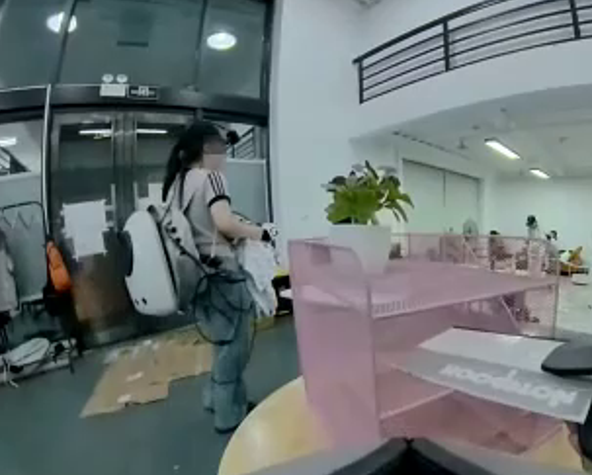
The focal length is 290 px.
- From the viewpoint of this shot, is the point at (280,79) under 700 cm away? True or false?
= true
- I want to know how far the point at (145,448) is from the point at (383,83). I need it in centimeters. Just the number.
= 460.4
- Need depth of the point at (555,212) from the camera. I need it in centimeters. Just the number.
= 506.9
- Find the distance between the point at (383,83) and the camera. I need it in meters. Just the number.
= 3.940
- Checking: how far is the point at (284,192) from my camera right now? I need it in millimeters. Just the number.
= 3878
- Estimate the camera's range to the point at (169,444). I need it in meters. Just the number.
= 1.360
